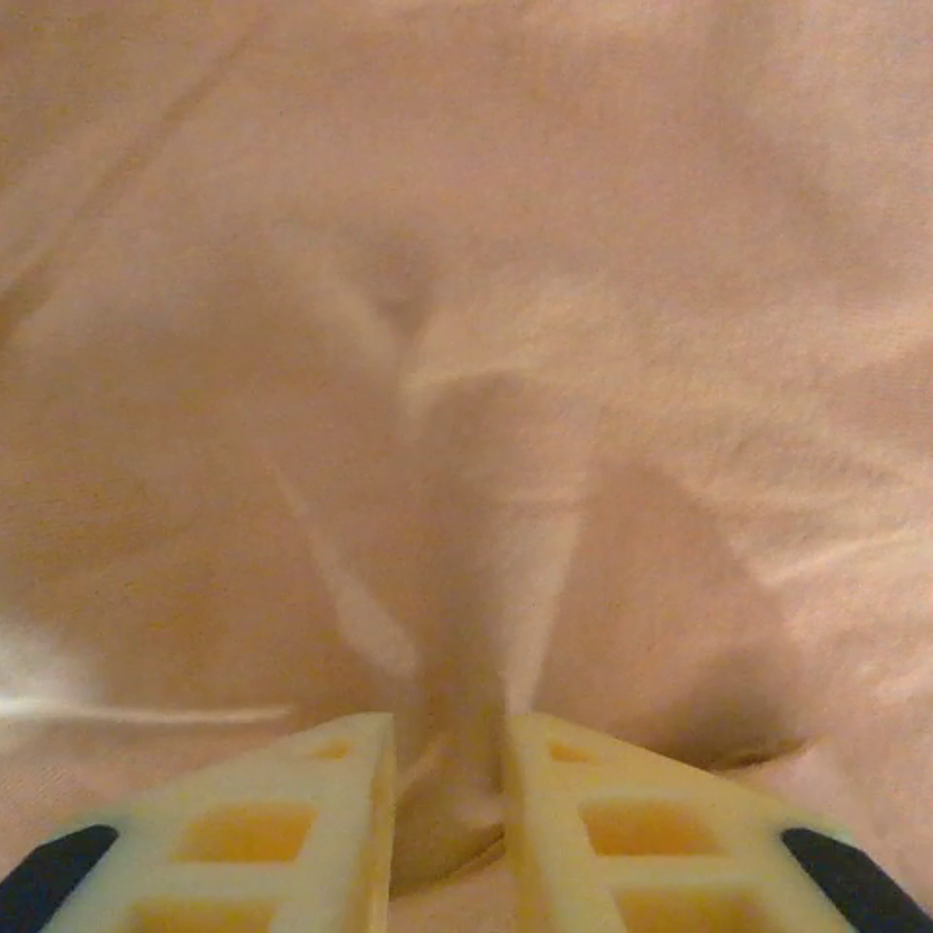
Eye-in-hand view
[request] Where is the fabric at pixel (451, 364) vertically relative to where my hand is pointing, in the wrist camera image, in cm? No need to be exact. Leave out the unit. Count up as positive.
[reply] 4
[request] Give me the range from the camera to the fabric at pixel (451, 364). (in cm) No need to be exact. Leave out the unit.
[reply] 9
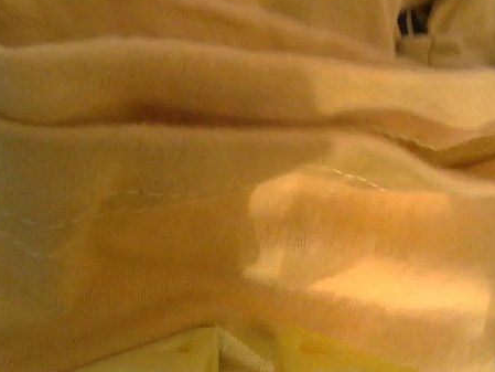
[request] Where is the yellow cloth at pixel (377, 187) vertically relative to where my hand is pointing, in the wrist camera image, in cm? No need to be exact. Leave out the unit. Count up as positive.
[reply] 3
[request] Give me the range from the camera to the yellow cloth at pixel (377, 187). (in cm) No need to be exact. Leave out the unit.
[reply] 10
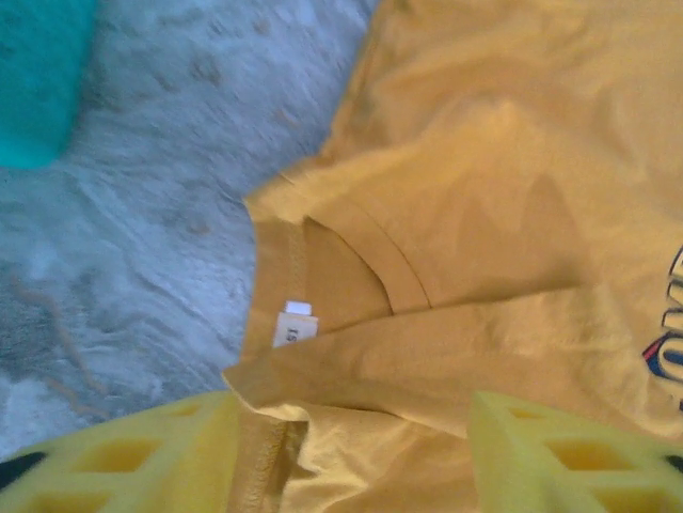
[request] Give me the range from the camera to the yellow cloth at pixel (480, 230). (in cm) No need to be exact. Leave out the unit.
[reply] 19
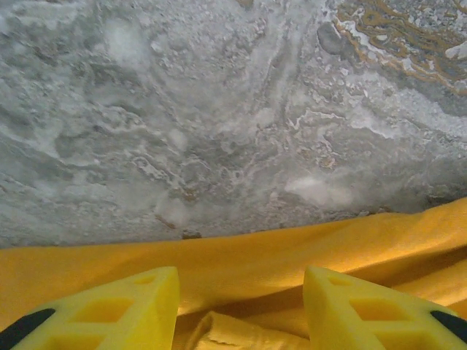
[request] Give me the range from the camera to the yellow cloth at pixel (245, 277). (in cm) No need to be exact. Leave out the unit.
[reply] 11
